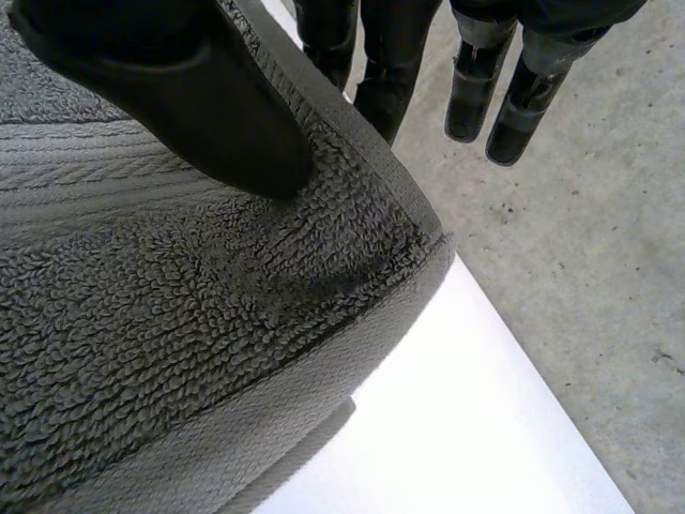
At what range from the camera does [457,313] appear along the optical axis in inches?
15.71

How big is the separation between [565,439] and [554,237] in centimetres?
20.2

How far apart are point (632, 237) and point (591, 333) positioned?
0.342 feet

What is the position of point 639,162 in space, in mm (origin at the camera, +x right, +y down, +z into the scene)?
(297, -90, 413)

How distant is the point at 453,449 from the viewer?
10.48 inches

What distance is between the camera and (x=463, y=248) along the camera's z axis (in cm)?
50.2

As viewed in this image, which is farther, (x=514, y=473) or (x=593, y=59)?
(x=593, y=59)

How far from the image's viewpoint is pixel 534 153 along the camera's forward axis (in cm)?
46.5

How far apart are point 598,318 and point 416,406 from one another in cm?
27.0

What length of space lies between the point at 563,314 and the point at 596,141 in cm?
18.3

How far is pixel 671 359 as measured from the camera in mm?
394

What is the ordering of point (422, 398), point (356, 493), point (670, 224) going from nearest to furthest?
point (356, 493)
point (422, 398)
point (670, 224)

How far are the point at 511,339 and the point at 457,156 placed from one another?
22.2 cm

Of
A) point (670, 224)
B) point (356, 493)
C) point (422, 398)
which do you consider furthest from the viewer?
point (670, 224)

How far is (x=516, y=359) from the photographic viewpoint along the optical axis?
429 millimetres

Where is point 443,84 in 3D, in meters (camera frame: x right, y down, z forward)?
(0.131, -0.211, 0.524)

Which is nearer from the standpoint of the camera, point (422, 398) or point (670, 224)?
point (422, 398)

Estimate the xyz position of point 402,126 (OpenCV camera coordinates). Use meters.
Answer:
(0.084, -0.166, 0.552)

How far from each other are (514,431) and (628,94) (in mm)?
348

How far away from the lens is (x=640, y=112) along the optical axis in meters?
0.414

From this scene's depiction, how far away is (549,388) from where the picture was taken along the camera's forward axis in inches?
17.60

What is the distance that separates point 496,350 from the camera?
408 millimetres
